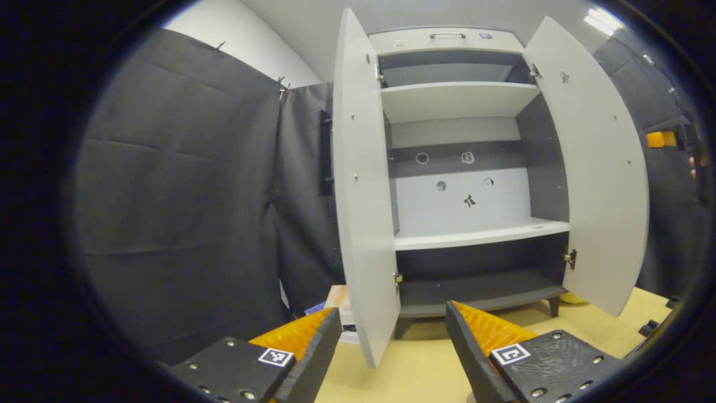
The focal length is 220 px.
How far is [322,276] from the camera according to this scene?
1.02 meters

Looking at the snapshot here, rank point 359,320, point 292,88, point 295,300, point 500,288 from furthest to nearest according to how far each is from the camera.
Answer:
1. point 292,88
2. point 295,300
3. point 500,288
4. point 359,320

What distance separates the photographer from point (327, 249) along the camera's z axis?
1.02 metres

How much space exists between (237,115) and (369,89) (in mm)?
854

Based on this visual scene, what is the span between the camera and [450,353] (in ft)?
1.23

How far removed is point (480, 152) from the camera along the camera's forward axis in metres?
0.68

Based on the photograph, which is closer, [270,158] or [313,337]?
[313,337]

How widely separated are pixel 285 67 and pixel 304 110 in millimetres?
1310

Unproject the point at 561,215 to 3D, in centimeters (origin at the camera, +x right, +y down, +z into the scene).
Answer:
(55.3, 4.5, 38.9)

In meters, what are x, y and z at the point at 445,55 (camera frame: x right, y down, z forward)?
(0.257, -0.530, 0.483)

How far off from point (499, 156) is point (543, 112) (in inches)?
10.89

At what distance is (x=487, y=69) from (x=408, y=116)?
37.5 cm

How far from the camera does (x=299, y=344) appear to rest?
94 millimetres

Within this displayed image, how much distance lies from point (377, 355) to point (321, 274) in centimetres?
79.8

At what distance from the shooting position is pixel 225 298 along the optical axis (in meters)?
0.68

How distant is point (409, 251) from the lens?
70.6 cm

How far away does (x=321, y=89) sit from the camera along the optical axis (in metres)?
1.19

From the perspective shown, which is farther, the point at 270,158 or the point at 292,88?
the point at 292,88

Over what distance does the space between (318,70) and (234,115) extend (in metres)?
2.34

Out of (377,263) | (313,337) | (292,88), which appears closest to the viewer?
(313,337)

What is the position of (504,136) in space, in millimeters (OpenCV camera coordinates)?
(548, -286, 637)

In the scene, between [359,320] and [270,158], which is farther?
[270,158]

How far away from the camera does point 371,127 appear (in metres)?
0.38
